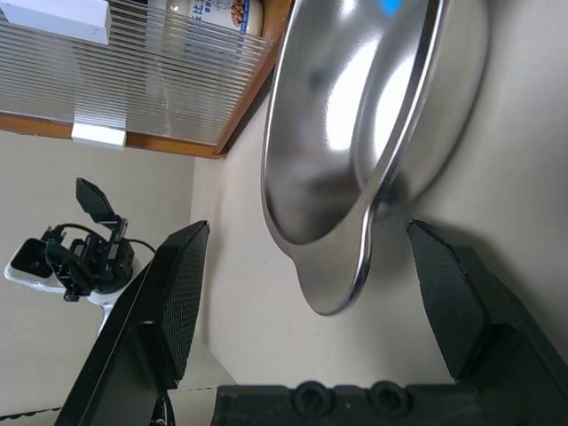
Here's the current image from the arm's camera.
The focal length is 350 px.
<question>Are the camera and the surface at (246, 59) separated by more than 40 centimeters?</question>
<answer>no</answer>
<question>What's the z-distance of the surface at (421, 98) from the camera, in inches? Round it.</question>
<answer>The camera is 3 inches from the surface at (421, 98).</answer>
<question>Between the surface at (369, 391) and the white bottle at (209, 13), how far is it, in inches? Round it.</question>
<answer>Straight line: 11 inches.</answer>
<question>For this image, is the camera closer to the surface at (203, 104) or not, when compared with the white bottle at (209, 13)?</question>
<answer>no</answer>
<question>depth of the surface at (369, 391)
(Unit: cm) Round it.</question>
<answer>6 centimeters, roughly.</answer>
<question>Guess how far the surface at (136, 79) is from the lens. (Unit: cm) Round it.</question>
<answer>31 centimeters from the camera.</answer>
